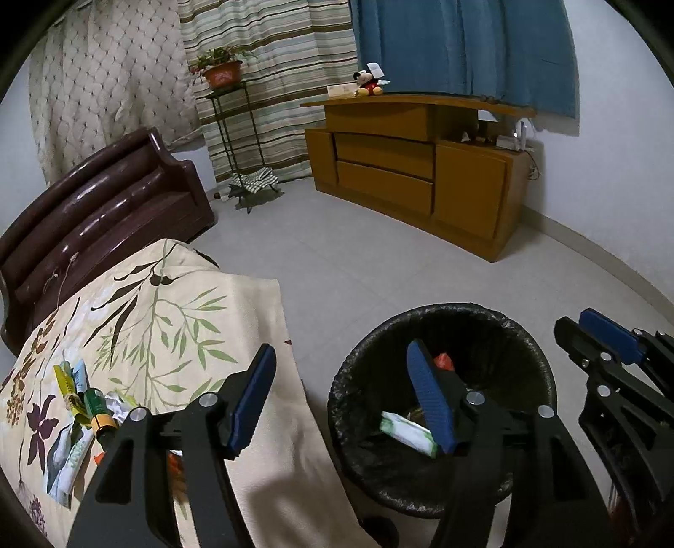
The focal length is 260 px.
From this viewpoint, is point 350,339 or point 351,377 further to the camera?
point 350,339

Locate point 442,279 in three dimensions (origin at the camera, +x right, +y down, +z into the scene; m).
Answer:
(0.426, -0.018, 1.025)

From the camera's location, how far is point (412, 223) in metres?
1.32

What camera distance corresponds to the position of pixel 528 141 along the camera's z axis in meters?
0.96

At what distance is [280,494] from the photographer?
9.8 centimetres

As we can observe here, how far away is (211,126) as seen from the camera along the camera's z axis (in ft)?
5.53

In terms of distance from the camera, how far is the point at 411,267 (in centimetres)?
110.8

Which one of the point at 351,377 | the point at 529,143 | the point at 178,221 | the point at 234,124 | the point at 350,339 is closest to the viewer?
the point at 351,377

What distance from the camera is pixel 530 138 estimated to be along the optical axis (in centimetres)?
94.3

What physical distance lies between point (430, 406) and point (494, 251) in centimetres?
115.0

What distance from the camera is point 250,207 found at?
1851 mm

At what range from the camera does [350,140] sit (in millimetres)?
1282

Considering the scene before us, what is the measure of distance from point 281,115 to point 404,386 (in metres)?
2.09

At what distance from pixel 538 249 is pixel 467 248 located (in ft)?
1.46

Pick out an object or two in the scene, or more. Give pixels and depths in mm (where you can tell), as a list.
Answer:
- white-and-green rolled wrapper (406, 434)
- wooden cabinet (421, 177): 1088 mm
- dark sofa (105, 207)
- plant stand (225, 90): 1285 mm
- floral cloth (177, 312): 209 mm
- black lined trash bin (522, 337): 241 mm

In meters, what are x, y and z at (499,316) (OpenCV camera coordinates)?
(0.191, 0.040, 0.268)

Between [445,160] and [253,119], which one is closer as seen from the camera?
[445,160]

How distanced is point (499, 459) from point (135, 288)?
1.317 feet
